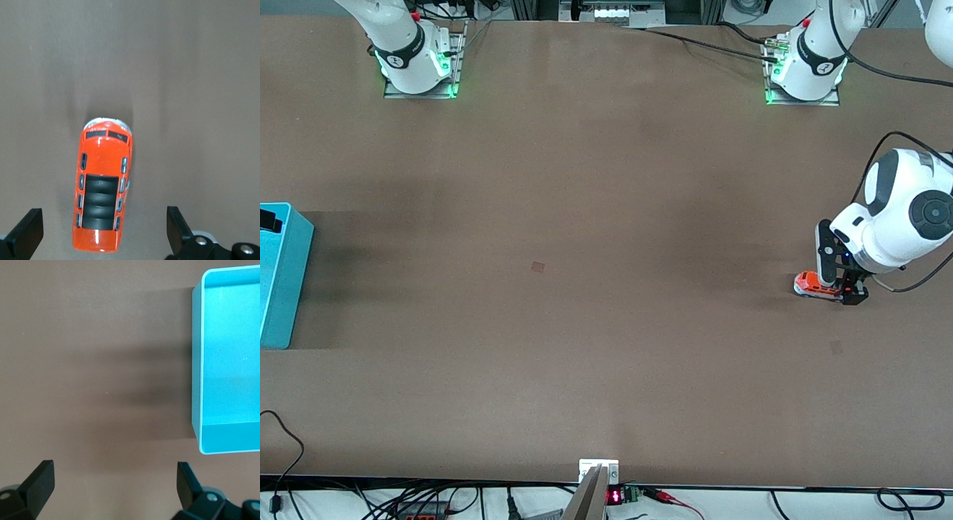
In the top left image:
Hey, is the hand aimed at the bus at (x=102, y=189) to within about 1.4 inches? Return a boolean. true
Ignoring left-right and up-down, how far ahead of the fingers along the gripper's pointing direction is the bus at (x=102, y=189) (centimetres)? 0.8 centimetres
